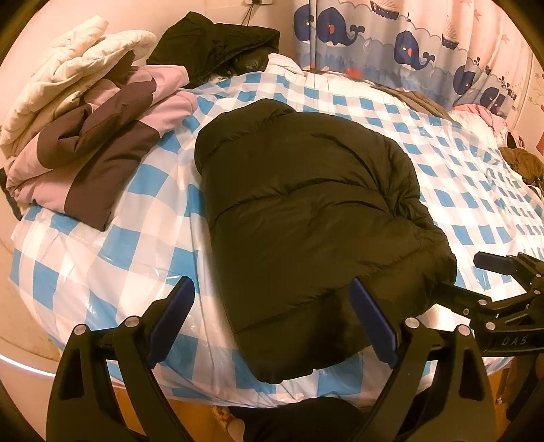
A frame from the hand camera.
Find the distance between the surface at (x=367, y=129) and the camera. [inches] The camera is 10.0 inches from the surface at (x=367, y=129).
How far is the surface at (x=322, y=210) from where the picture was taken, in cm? Approximately 17.9 centimeters.
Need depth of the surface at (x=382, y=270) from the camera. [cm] Its depth is about 13.5 centimeters.
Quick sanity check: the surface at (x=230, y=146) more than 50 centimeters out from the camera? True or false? false
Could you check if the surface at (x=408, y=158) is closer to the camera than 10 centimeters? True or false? false
